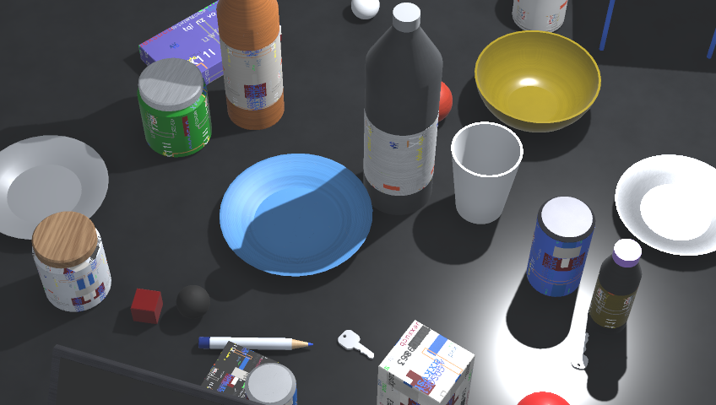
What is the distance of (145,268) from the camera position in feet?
5.129

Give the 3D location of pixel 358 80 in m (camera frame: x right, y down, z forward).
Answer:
(0.001, -0.167, 1.753)

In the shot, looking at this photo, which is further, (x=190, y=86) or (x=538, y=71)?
(x=538, y=71)

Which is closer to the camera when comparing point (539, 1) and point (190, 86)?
point (190, 86)

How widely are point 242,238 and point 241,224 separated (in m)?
0.022

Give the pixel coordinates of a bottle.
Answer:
(615, 288)

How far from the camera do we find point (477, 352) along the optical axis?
149.6 cm

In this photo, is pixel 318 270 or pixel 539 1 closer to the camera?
pixel 318 270

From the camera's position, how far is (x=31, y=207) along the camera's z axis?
1.614 meters

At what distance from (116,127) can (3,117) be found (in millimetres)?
153

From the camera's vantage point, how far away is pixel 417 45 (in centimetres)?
141.1

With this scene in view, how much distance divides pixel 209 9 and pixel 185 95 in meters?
0.241

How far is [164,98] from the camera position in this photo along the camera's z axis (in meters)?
1.590

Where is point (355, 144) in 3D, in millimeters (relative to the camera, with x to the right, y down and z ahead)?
(-4, -76, 1684)

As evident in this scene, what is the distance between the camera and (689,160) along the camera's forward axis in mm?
1646

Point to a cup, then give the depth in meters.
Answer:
(486,159), 1.603 meters

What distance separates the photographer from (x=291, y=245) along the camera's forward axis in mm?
1581

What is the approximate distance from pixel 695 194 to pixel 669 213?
4.8cm

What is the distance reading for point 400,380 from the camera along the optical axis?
126.7 centimetres
